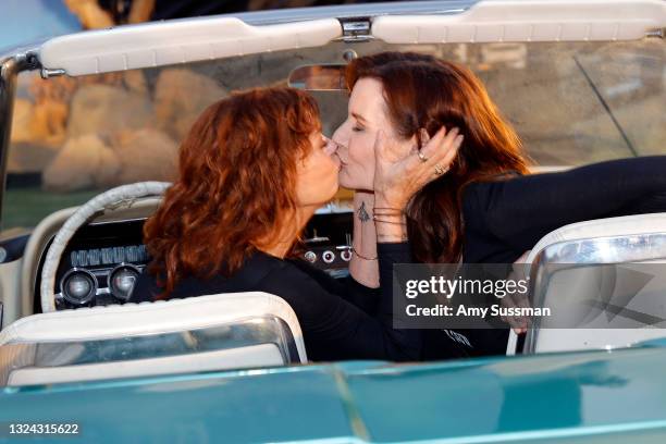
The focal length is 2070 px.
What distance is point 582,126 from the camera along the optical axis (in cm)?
801

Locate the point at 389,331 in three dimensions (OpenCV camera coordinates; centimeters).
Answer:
(14, 27, 508)

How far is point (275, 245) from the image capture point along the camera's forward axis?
548cm

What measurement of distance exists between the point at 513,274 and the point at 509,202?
316 millimetres

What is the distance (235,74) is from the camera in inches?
293

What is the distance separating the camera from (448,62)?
5828 mm

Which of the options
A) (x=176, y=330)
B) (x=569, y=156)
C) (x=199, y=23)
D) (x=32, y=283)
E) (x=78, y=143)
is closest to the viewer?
(x=176, y=330)

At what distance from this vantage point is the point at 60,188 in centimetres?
1872

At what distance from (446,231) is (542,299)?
157cm

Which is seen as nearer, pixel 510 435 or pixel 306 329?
pixel 510 435

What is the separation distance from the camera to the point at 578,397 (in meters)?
2.81

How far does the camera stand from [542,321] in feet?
12.5

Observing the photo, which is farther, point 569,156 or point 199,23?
point 569,156

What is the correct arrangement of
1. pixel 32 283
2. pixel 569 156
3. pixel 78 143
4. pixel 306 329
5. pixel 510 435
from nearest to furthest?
1. pixel 510 435
2. pixel 306 329
3. pixel 32 283
4. pixel 569 156
5. pixel 78 143

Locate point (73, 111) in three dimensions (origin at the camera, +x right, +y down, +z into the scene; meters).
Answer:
(-1.15, -0.49, 9.22)

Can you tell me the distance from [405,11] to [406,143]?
3.67 ft

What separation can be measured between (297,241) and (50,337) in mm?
2744

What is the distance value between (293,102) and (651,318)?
1.79m

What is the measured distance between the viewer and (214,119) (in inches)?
213

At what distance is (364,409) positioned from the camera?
2.82m

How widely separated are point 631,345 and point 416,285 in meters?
2.12

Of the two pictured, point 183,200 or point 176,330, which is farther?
point 183,200

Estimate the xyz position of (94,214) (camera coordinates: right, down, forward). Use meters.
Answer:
(-0.79, -0.02, 6.84)
